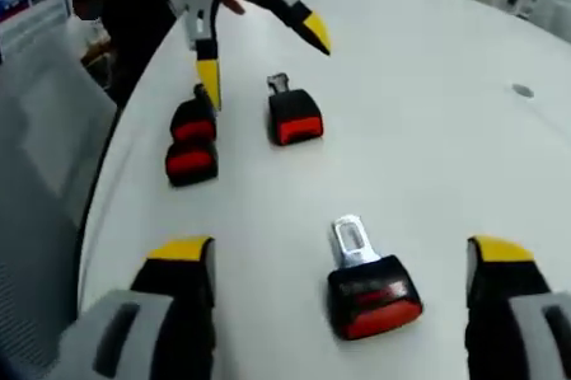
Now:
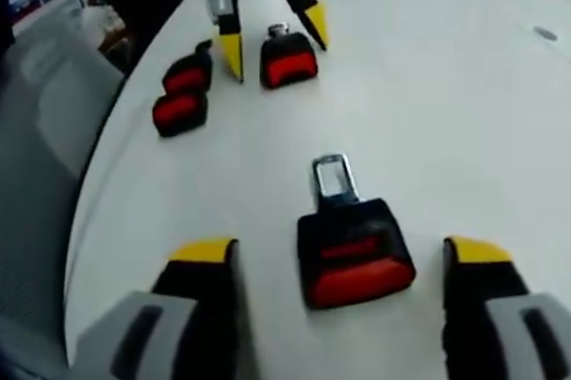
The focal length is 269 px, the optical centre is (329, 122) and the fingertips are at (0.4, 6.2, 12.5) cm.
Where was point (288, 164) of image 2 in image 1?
[305, 222]
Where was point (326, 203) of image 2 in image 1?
[347, 259]
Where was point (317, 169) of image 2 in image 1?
[336, 230]
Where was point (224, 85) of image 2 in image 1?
[232, 137]
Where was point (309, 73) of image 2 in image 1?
[316, 133]
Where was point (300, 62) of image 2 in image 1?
[308, 124]
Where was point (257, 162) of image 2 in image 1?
[276, 218]
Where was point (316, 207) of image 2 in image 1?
[335, 261]
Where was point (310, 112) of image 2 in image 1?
[320, 172]
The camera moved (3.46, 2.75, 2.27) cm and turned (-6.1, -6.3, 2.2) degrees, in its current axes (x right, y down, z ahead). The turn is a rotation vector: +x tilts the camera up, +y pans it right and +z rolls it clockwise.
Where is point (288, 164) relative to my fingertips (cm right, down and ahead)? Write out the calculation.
Match in image 1: (305, 222)
Lens distortion: small
With the camera's turn undone = (305, 222) rotated by (6.1, 6.3, -2.2) degrees = (338, 191)
Parallax in x = 338 - 288 = 50 px
Pixels from centre = 338 - 329 = 9 px
Depth = (focal length * move right - pixels from centre * move ahead) / parallax = (269 * 3.46 - 9 * 2.27) / 50 = (930.74 - 20.43) / 50 = 910.31 / 50 = 18.2 cm
Right of the camera = (x - centre x) * depth / focal length = (288 - 329) * 18.2 / 269 = -2.8 cm
Down from the camera = (y - centre y) * depth / focal length = (164 - 122) * 18.2 / 269 = 2.8 cm
From the fingertips = (right, down, depth) - fingertips = (-2.8, 2.8, 18.2) - (0.4, 6.2, 12.5) = (-3.2, -3.4, 5.7) cm
Between the fingers? no
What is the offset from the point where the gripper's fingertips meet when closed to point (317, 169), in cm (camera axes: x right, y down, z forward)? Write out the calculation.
Match in image 1: (336, 230)
Lens distortion: small
With the camera's turn undone = (336, 230) rotated by (6.1, 6.3, -2.2) degrees = (369, 198)
Parallax in x = 369 - 317 = 52 px
Pixels from centre = 369 - 329 = 40 px
Depth = (focal length * move right - pixels from centre * move ahead) / parallax = (269 * 3.46 - 40 * 2.27) / 52 = (930.74 - 90.8) / 52 = 839.94 / 52 = 16.2 cm
Right of the camera = (x - centre x) * depth / focal length = (317 - 329) * 16.2 / 269 = -0.7 cm
Down from the camera = (y - centre y) * depth / focal length = (169 - 122) * 16.2 / 269 = 2.8 cm
From the fingertips = (right, down, depth) - fingertips = (-0.7, 2.8, 16.2) - (0.4, 6.2, 12.5) = (-1.1, -3.4, 3.7) cm
Between the fingers? no
